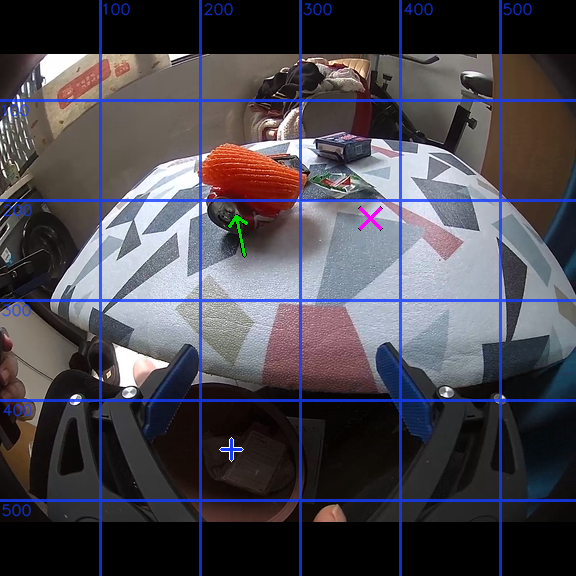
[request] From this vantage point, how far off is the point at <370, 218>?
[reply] The depth is 24.2 cm.
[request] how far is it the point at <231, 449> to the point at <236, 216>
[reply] The distance is about 43.1 cm.
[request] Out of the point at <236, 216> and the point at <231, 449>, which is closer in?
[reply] The closer one is the point at <236, 216>.
